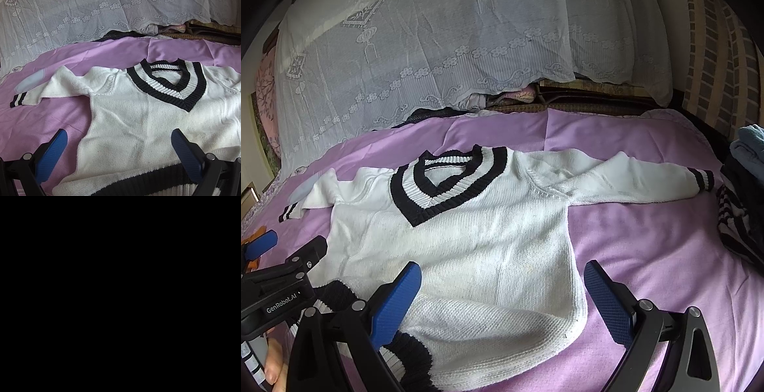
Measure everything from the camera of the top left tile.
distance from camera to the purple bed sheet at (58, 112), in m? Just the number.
0.257
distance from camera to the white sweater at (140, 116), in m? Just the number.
0.195
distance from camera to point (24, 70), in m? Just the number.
0.528
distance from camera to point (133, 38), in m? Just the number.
0.520
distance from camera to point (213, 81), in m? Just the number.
0.259
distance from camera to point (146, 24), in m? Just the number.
0.555
